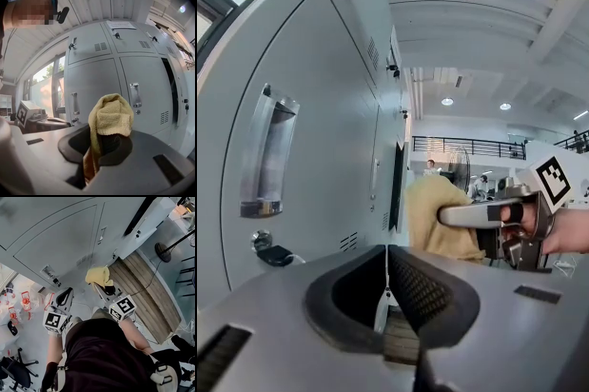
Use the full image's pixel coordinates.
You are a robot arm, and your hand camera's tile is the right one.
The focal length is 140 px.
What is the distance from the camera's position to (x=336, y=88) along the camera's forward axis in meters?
0.157

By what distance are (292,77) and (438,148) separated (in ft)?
18.668

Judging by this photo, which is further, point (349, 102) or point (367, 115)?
point (367, 115)

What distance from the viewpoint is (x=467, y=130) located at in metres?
4.908

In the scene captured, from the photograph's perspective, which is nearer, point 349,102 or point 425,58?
point 349,102

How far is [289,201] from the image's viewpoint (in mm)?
121

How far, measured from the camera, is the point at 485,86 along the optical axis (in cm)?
334.4

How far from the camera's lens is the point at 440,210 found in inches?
7.41

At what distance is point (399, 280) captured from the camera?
95 mm

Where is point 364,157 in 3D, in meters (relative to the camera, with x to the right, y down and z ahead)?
(-0.061, -0.081, 0.291)

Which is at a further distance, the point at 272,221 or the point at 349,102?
the point at 349,102

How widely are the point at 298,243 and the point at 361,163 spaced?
0.190 metres

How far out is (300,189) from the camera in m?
0.135

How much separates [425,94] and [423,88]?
27.3cm

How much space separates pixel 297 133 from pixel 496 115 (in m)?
6.466

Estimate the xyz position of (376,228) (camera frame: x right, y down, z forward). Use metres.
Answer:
(-0.051, 0.103, 0.443)

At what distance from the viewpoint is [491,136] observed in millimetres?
4679
